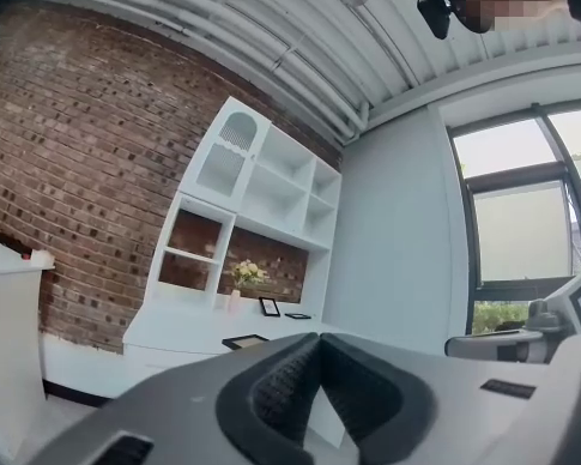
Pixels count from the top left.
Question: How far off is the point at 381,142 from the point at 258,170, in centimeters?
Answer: 132.7

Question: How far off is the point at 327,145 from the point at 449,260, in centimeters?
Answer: 163.1

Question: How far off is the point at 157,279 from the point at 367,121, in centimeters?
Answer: 205.4

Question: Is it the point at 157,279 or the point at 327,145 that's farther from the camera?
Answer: point at 327,145

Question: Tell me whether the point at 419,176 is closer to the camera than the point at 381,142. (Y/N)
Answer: Y

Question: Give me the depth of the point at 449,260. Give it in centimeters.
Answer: 81.2

